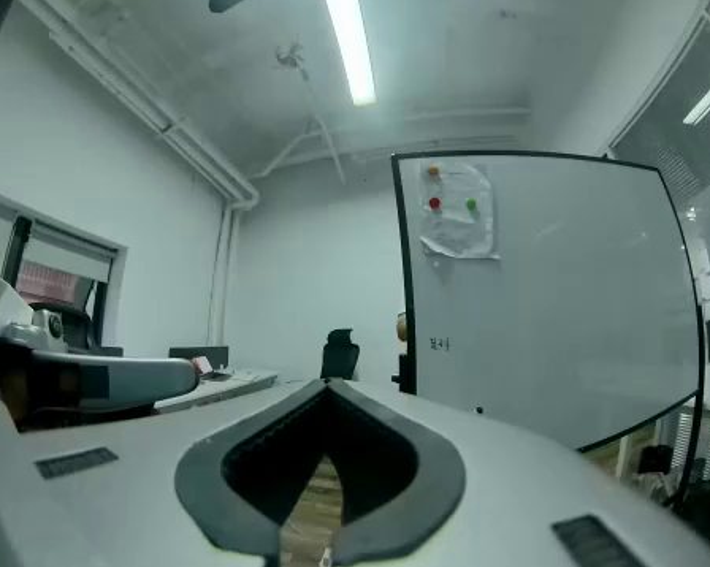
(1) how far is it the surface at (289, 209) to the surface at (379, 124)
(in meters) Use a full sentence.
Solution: Measured point to point, the surface at (289, 209) and the surface at (379, 124) are 1.48 m apart.
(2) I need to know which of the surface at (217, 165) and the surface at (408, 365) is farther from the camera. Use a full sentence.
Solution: Comparing the surface at (408, 365) and the surface at (217, 165), the more distant object is the surface at (217, 165).
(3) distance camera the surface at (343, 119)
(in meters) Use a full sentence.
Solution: From the viewpoint of this photo, the surface at (343, 119) is 2.42 m away.
